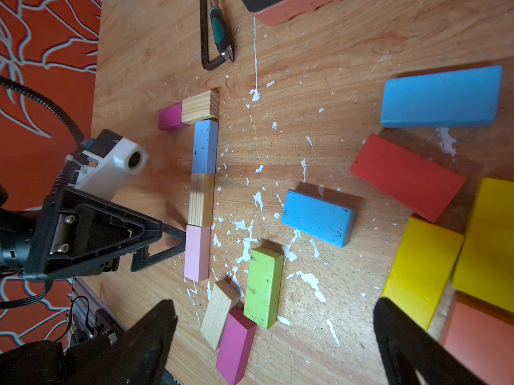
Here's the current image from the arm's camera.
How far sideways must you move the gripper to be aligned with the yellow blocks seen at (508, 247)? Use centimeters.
right: 11.9
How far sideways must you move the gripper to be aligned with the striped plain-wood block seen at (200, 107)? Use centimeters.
left: 9.7
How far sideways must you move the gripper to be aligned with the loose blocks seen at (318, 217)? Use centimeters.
right: 3.3
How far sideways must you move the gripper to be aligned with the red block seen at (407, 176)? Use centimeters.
right: 8.3
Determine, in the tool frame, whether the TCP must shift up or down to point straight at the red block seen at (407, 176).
up
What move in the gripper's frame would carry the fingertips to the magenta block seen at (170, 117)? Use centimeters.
left: 15.5; up: 3.4; forward: 25.7
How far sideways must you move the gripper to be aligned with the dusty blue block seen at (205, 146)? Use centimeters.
left: 8.8
